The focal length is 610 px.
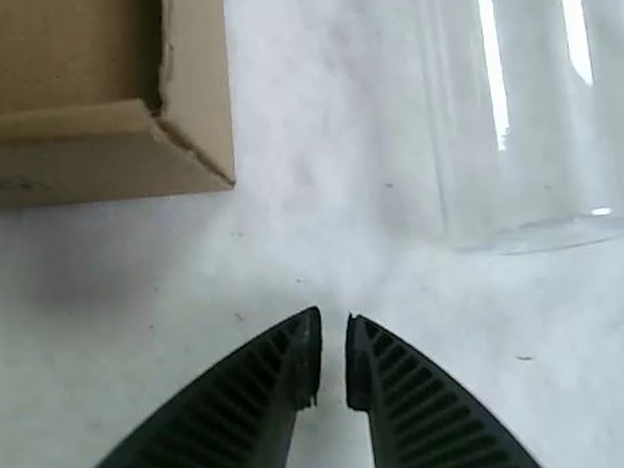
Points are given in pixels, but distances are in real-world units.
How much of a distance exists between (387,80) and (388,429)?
0.12 m

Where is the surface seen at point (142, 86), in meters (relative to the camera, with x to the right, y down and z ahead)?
(-0.042, -0.037, 0.159)

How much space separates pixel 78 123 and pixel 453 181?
0.378 ft

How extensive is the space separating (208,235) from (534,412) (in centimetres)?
11.2

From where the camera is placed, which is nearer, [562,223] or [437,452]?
[437,452]

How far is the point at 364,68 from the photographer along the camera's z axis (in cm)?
19.3

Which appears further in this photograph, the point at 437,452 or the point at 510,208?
the point at 510,208

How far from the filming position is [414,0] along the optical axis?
0.20 m

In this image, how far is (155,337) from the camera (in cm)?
18.6

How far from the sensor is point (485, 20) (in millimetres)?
194

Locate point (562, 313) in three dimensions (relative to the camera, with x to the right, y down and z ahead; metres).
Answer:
(0.076, 0.024, 0.179)

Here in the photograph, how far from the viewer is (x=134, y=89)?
0.519 ft

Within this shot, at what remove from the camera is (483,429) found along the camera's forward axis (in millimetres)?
98

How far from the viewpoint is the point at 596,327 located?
0.18 meters

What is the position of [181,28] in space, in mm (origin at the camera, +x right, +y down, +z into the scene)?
(-26, -41, 126)

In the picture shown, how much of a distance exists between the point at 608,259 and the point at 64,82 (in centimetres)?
16.0

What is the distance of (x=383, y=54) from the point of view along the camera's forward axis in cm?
19.4

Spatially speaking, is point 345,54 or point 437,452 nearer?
point 437,452

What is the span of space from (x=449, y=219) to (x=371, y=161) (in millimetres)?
30

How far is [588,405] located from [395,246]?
74mm

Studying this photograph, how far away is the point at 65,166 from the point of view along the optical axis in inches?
5.35
